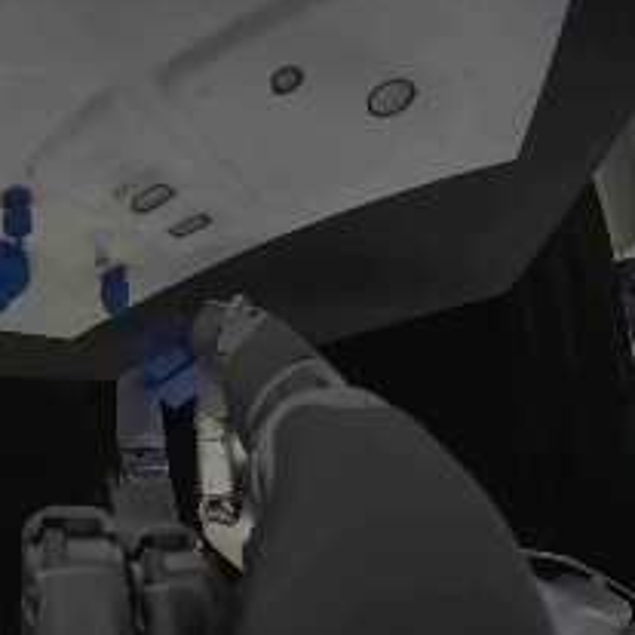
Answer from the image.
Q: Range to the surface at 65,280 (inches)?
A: roughly 10.2in
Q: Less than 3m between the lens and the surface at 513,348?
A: yes
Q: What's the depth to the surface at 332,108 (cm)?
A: roughly 19.1cm
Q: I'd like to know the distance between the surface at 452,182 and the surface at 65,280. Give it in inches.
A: roughly 11.0in
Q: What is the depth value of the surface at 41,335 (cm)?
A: roughly 33.3cm
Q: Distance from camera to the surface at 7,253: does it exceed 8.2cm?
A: yes
